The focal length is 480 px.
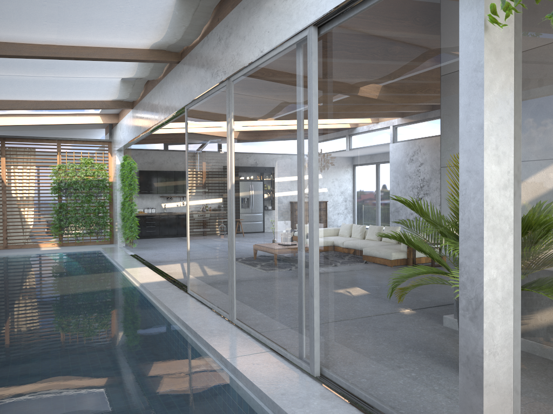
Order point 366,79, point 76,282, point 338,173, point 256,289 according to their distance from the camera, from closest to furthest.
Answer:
point 366,79
point 338,173
point 256,289
point 76,282

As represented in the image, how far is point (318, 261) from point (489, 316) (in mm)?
1597

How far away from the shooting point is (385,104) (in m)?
3.04

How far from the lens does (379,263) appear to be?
312cm

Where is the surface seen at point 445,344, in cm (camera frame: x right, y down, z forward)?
(93, 75, 262)

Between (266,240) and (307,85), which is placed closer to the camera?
(307,85)

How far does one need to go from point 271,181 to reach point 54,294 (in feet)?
15.5

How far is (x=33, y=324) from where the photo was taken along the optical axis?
5.60 metres

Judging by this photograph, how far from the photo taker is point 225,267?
555 cm

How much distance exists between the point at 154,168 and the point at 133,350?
12626 millimetres

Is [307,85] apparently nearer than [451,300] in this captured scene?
No

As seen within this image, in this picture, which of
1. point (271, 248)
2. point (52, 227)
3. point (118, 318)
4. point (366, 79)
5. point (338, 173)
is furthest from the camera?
point (52, 227)

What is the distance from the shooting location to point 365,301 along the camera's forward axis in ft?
10.7

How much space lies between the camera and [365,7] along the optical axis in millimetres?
3197

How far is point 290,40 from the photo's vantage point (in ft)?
13.1

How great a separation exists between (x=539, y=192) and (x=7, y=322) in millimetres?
5766

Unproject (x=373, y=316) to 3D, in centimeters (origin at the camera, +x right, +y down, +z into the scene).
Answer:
(65, 73, 320)

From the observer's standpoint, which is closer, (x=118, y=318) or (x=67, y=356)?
(x=67, y=356)

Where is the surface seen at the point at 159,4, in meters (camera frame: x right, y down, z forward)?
(-1.33, -2.29, 5.42)

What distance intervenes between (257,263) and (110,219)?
35.1 feet

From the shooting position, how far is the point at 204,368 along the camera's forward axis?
4.13 meters

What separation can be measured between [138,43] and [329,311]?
15.9 ft

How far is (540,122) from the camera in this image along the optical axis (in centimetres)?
251
